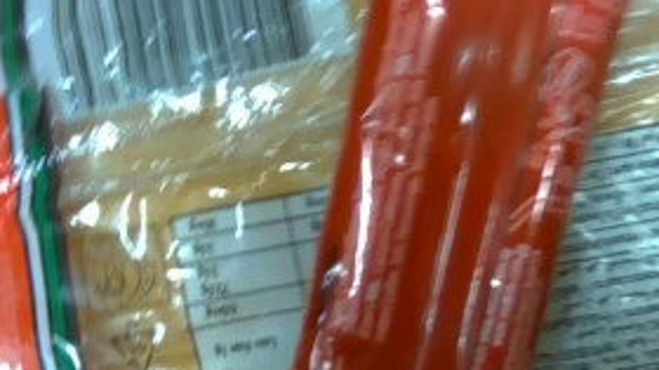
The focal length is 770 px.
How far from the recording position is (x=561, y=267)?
0.10 m

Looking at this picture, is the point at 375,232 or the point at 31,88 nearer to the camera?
the point at 375,232

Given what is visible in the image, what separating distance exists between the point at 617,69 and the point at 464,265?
32 millimetres

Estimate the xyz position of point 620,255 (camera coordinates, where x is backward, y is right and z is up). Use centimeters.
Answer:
(-9.4, 3.7, -0.9)

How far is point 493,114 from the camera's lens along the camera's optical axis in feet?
0.28

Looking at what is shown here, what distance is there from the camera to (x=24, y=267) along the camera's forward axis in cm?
10.7

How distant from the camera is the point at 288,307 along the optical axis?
0.330 ft

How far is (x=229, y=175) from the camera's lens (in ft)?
0.34

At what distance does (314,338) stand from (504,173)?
0.03 metres

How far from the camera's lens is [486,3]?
85 millimetres

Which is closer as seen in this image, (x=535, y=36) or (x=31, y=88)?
(x=535, y=36)

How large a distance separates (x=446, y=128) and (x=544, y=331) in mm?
30

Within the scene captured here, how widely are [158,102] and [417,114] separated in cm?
3.8

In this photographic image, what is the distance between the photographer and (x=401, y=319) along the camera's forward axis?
0.291 feet

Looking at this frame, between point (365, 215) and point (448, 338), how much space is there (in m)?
0.02

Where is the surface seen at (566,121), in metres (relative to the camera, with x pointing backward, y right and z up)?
(-0.086, 0.027, 0.007)

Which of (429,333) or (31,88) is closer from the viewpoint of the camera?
(429,333)

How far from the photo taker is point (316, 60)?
10.3cm

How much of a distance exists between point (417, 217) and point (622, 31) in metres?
0.04

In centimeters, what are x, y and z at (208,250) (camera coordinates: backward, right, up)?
(-10.2, -1.6, -0.9)

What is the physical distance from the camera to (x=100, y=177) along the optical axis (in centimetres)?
10.6
